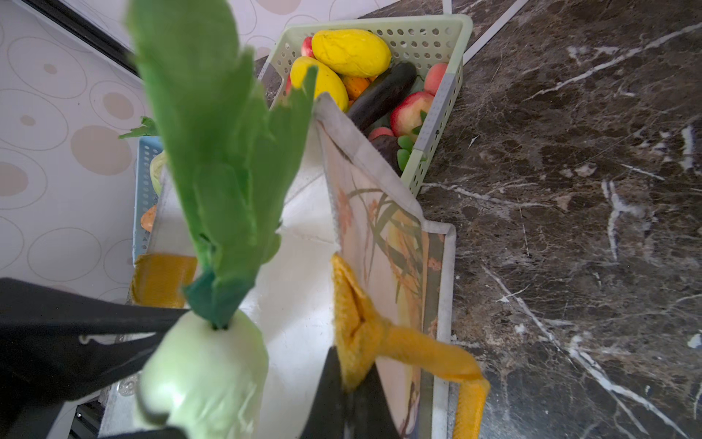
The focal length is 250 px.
Comparing how far the spot at pixel (522, 153) and the spot at pixel (350, 225) are from the camera, the farther is the spot at pixel (522, 153).
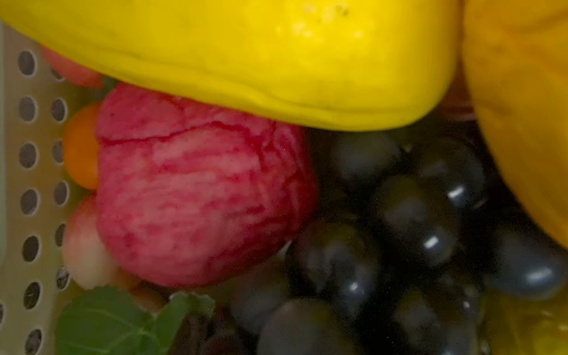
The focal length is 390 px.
Comparing how far the spot at pixel (24, 327) and the spot at pixel (292, 47) are from the camera, the farther is the spot at pixel (24, 327).
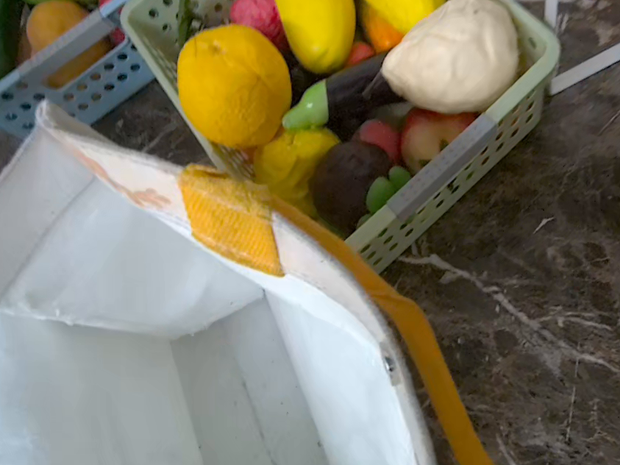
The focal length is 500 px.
Comparing how far the spot at pixel (615, 23) and the spot at pixel (485, 425) are from the camera, the farther is the spot at pixel (615, 23).
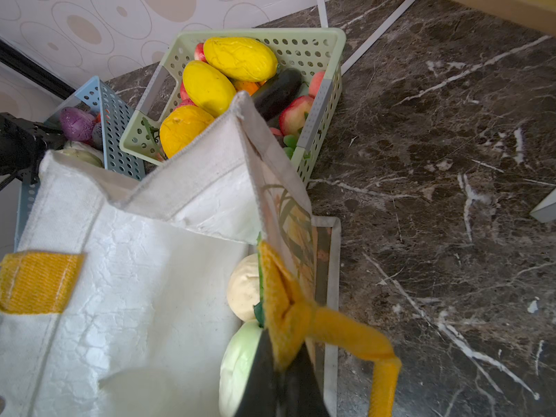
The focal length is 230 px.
Comparing how far the spot at pixel (506, 209) and the spot at pixel (431, 128) are from the camera, the farther is the spot at pixel (431, 128).
